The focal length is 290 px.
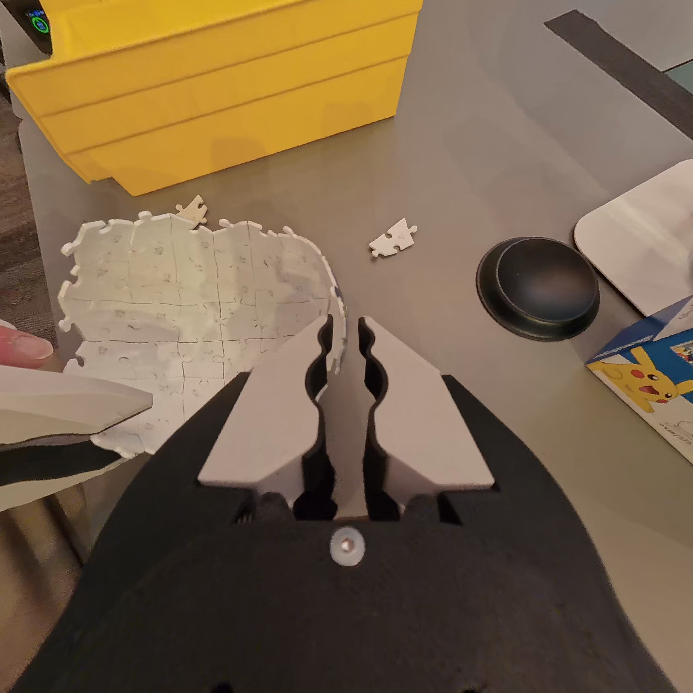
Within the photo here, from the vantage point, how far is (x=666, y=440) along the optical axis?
0.188 m

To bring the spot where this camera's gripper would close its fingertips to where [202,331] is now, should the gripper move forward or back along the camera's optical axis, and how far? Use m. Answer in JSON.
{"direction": "forward", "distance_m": 0.038}

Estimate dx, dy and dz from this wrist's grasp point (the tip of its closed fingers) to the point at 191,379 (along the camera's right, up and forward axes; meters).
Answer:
(-0.096, -0.035, 0.028)

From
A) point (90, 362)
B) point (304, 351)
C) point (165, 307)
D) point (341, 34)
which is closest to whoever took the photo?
point (304, 351)

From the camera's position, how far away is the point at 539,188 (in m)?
0.259

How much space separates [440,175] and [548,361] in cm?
18.8

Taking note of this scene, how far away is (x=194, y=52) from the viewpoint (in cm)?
19.0

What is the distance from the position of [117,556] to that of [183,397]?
0.133 metres

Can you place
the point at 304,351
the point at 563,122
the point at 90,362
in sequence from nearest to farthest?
the point at 304,351
the point at 90,362
the point at 563,122

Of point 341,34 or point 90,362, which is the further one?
point 341,34

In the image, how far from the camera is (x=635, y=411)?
0.635 feet

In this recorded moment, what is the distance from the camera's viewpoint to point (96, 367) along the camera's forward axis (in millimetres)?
152

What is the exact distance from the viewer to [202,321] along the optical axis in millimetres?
191

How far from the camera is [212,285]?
0.187 metres

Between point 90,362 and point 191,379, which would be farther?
point 191,379

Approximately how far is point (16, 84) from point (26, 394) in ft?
0.683

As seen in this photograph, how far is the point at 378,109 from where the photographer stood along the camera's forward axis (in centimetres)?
27.9

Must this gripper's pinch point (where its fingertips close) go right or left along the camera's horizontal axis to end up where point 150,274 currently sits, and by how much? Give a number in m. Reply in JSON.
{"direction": "left", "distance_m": 0.113}

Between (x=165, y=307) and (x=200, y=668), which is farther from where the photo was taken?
(x=165, y=307)

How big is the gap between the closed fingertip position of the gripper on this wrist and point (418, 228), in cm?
14.4

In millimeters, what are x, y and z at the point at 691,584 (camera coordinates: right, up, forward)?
(195, -134, 164)

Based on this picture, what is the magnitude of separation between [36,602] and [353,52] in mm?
443

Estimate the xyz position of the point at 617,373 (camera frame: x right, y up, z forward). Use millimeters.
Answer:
(175, -18, 188)

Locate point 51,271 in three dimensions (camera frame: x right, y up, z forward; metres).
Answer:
(-0.250, 0.063, 0.246)

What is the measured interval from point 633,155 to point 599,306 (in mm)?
169

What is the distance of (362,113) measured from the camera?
278 millimetres

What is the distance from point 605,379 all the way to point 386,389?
0.197 metres
